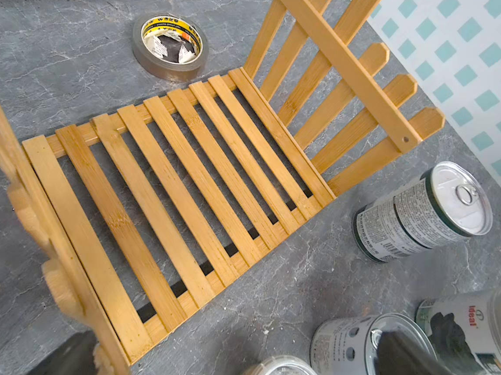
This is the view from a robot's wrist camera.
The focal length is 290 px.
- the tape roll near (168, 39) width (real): 9.7cm
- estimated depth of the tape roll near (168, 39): 40.1cm
